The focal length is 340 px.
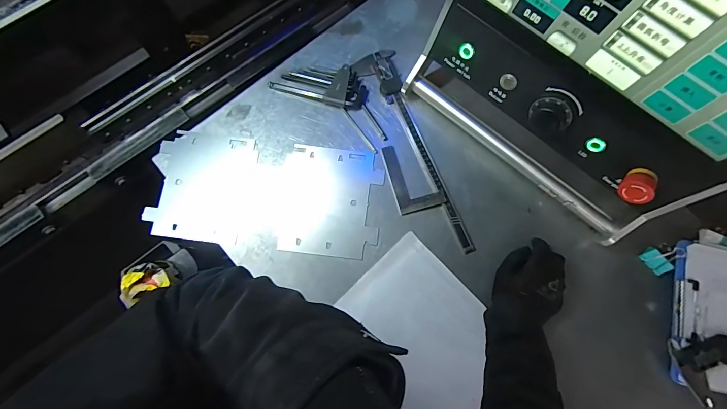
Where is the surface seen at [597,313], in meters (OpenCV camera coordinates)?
(0.380, 0.177, 0.558)

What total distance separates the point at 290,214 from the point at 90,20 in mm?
617

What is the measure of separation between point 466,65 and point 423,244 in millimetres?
295

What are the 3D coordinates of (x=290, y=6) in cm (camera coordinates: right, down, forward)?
(-14.4, -38.8, 67.6)

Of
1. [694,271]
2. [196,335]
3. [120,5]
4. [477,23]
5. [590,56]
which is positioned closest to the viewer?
[196,335]

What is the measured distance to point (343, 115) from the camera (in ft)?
2.085

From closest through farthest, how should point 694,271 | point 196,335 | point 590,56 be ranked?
point 196,335 → point 590,56 → point 694,271

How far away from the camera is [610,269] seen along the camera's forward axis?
56.8cm

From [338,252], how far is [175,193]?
12.10 inches

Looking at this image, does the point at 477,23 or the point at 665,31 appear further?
the point at 477,23

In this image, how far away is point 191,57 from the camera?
0.636 meters

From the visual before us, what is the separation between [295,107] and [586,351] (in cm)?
64.4

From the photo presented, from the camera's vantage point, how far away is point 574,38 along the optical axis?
41.1cm

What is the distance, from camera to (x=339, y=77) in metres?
0.634

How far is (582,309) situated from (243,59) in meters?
0.767

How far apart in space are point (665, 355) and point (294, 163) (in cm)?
68.1

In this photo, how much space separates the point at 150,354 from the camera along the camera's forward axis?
0.838ft

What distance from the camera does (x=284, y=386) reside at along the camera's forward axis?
0.184 metres

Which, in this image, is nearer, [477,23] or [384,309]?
[477,23]

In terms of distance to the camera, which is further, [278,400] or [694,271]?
[694,271]

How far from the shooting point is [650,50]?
1.225 ft

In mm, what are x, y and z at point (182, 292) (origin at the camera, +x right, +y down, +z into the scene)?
(-157, 76, 297)

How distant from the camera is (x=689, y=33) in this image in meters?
0.343
